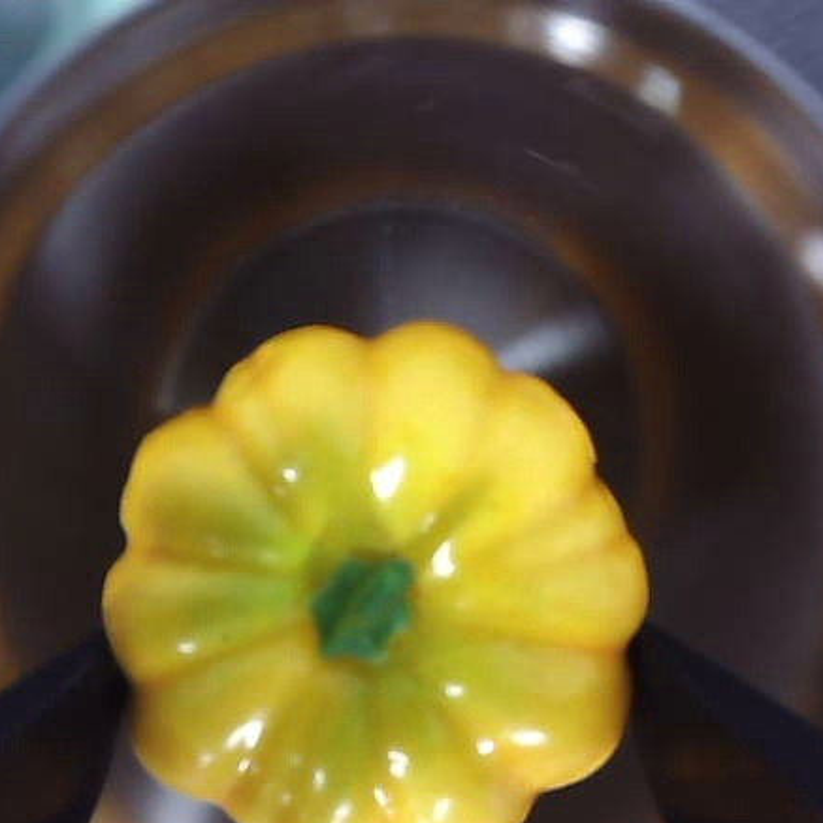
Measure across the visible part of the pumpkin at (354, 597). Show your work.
Real size ≈ 6.5 cm
Edges: (104, 597), (645, 597)
Size in the image = 645 − 104 = 541 px
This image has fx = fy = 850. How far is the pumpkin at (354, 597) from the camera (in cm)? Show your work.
Depth = focal length × real size ÷ size in the image = 850 × 6.5 ÷ 541 = 10.2 cm
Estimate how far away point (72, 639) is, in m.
0.16
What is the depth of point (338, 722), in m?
0.10
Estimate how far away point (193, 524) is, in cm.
10.2
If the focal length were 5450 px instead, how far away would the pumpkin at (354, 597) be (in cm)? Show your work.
Depth = focal length × real size ÷ size in the image = 5450 × 6.5 ÷ 541 = 65.5 cm
